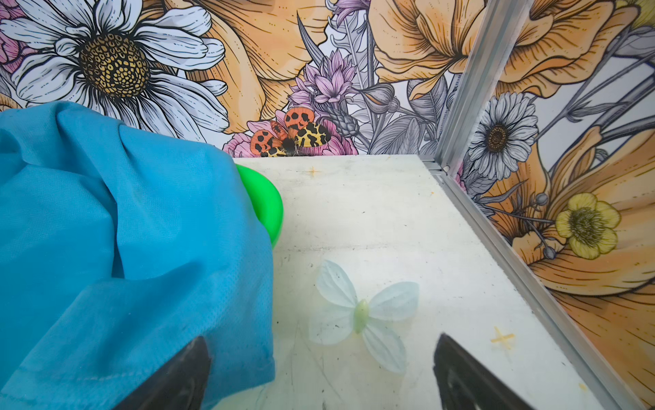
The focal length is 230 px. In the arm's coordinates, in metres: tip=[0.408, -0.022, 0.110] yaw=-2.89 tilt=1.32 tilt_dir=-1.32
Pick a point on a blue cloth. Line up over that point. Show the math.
Blue cloth: at (137, 259)
Spot straight below the gripper: (322, 406)
Error right in the image ≈ -0.182 m
Error up in the image ≈ 0.103 m
Image right, in the arm's axes = (cos(yaw), sin(yaw)) = (cos(-2.89), sin(-2.89)) = (-0.969, -0.249)
Image up, in the arm's axes = (-sin(yaw), cos(yaw)) = (0.249, -0.969)
Move = error right · image right + error up · image up = -0.182 · (-0.969, -0.249) + 0.103 · (0.249, -0.969) = (0.202, -0.054) m
Goal = tip + move = (0.408, -0.022) + (0.202, -0.054) = (0.610, -0.076) m
Distance to move = √(0.202² + (-0.054)²) = 0.209 m
Already lined up (within 0.02 m)? 0.209 ≥ 0.02, so no
